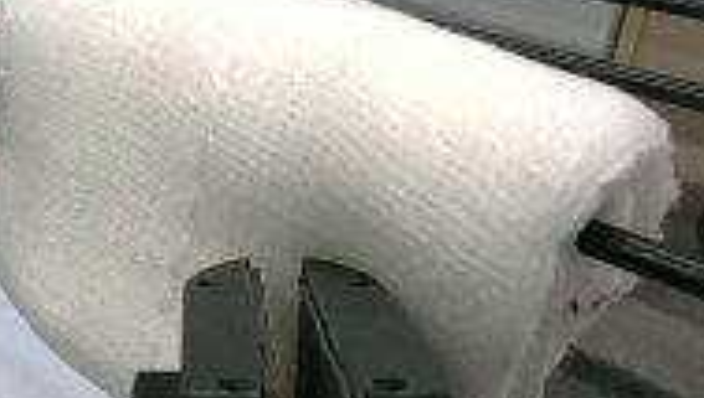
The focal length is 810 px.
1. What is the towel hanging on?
The towel is hanging on a black bar.
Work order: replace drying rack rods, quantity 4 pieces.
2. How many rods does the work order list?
The work order lists 4 pieces.
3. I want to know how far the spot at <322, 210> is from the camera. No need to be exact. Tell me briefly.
Estimated at 10 cm.
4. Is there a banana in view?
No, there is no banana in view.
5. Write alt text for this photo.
A white towel hangs over a black bar in front of a dark two-fingered gripper.
